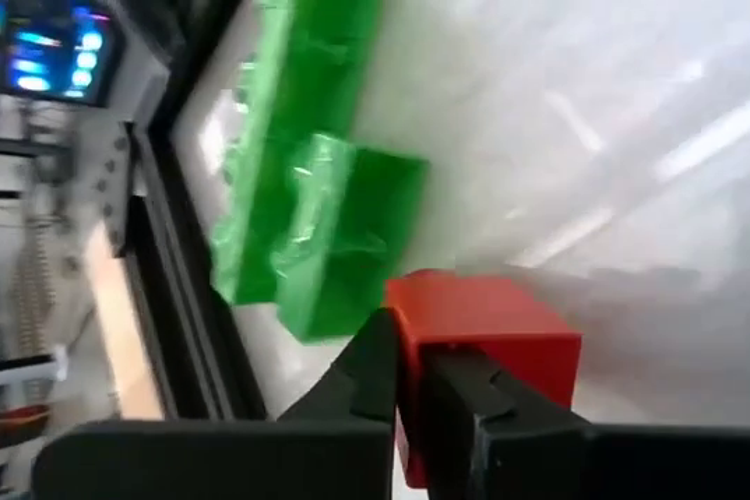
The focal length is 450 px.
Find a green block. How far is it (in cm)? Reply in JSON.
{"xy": [361, 183], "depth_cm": 12.4}
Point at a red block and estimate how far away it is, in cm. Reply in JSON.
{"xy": [460, 312], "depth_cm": 9.3}
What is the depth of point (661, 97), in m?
0.10
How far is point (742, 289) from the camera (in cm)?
8.7
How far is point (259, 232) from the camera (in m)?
0.15
